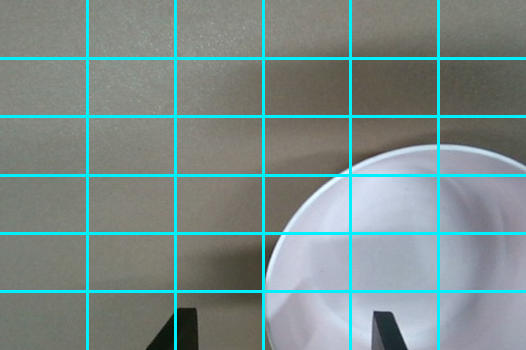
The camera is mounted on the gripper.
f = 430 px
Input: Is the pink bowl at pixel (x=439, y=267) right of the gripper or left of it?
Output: Right
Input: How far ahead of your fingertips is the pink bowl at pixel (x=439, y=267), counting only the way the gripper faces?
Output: 3.0 centimeters
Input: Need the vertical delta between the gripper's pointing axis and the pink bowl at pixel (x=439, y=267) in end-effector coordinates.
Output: Up 2.2 centimeters
